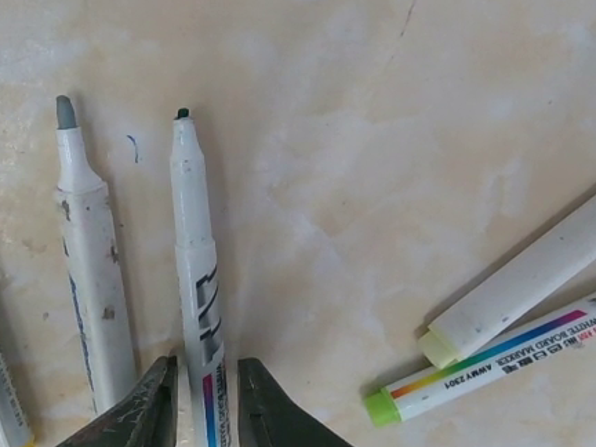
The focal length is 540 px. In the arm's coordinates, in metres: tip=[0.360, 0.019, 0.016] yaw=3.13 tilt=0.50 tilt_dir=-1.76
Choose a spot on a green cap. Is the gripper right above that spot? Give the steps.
Green cap: pixel (381, 403)
Going straight down, the gripper lands at: (209, 363)
Offset right in the picture ≈ 0.049 m
Offset up in the picture ≈ -0.012 m
Picture right, in the arm's axes = (cos(yaw), sin(yaw)) = (cos(3.13), sin(3.13)) = (-1.000, 0.012)
Picture up, in the arm's axes = (-sin(yaw), cos(yaw)) = (-0.012, -1.000)
Move = offset right × picture right + offset up × picture up = 0.049 × (-1.000, 0.012) + (-0.012) × (-0.012, -1.000) = (-0.049, 0.013) m
Goal = tip + move = (0.360, 0.019) + (-0.049, 0.013) = (0.311, 0.032) m
Length of the move = √((-0.049)² + 0.013²) = 0.051 m
Lined up (within 0.02 m)? 0.051 ≥ 0.02, so no
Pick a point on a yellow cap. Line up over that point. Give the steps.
Yellow cap: pixel (433, 344)
Going straight down, the gripper lands at: (209, 363)
Offset right in the picture ≈ 0.061 m
Offset up in the picture ≈ 0.006 m
Picture right, in the arm's axes = (cos(yaw), sin(yaw)) = (cos(3.13), sin(3.13)) = (-1.000, 0.012)
Picture up, in the arm's axes = (-sin(yaw), cos(yaw)) = (-0.012, -1.000)
Move = offset right × picture right + offset up × picture up = 0.061 × (-1.000, 0.012) + 0.006 × (-0.012, -1.000) = (-0.061, -0.005) m
Goal = tip + move = (0.360, 0.019) + (-0.061, -0.005) = (0.299, 0.014) m
Length of the move = √((-0.061)² + (-0.005)²) = 0.061 m
Lined up before the move (within 0.02 m)? 0.061 ≥ 0.02, so no
